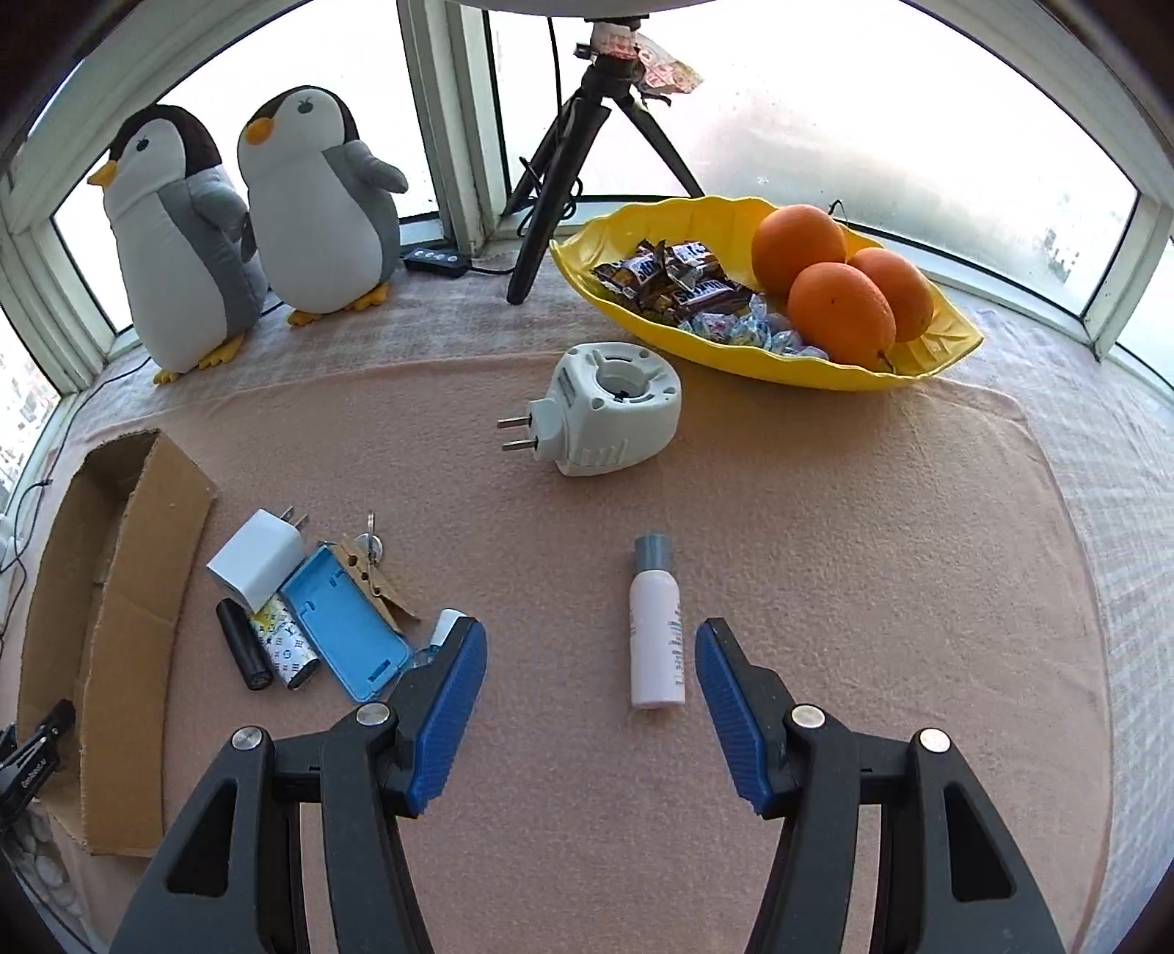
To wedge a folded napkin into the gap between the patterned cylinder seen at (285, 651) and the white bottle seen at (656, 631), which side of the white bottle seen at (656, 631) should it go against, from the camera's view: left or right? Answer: Left.
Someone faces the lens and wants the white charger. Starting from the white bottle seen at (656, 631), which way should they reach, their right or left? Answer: Right.
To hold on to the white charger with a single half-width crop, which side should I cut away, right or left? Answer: Right.
